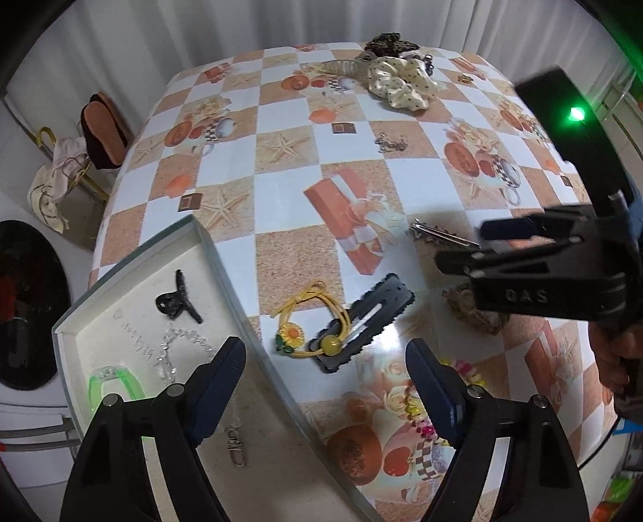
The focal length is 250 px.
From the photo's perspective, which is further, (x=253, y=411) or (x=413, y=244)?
(x=413, y=244)

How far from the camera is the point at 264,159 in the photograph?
22.3cm

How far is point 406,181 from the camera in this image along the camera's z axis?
0.211m

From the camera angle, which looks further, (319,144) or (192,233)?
(319,144)

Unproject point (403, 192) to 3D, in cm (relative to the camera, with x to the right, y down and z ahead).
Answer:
(7.1, -7.3, 20.7)

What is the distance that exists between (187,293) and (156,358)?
0.061 metres

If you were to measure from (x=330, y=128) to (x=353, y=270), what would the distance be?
6.48 inches

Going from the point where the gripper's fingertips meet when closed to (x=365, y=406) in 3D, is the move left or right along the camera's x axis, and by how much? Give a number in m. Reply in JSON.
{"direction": "right", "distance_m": 0.029}

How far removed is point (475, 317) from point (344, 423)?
12.6 cm

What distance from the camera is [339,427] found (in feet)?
0.490

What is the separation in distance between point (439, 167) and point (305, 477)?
0.298 meters

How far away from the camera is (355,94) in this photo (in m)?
0.261

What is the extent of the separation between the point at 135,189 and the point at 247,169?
0.148 metres

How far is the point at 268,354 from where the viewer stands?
166 mm

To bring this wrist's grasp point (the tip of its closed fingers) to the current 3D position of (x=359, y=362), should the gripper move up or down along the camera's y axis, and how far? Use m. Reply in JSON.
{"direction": "down", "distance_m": 0.026}

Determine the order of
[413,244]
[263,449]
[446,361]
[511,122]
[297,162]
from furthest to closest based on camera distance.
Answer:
[511,122] → [297,162] → [413,244] → [446,361] → [263,449]

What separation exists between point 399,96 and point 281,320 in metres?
0.279

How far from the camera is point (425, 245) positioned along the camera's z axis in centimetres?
19.1

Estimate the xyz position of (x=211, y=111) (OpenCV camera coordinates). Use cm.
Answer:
(-15.4, -22.2, 25.9)

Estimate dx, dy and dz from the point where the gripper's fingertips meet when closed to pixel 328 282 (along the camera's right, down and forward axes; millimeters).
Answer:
(3, -29, 52)

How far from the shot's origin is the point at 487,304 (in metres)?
0.103

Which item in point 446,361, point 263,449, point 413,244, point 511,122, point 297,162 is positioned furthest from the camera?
point 511,122

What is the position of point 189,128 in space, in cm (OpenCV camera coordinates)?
(-17.5, -19.0, 24.8)

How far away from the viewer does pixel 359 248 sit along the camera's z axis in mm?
191

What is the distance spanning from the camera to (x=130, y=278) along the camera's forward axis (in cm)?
16.7

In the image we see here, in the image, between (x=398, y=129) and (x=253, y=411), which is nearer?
(x=253, y=411)

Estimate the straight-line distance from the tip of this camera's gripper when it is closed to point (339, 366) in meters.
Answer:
0.041
